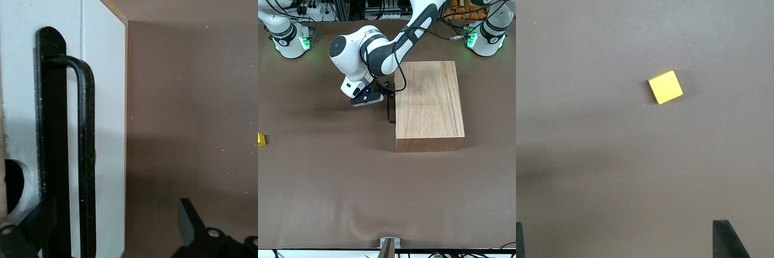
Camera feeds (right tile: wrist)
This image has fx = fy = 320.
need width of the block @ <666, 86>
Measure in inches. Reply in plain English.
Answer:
The true width of the block @ <666, 86> is 2.1 in.
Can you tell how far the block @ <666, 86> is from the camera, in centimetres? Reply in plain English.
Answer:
The block @ <666, 86> is at a depth of 61.6 cm.
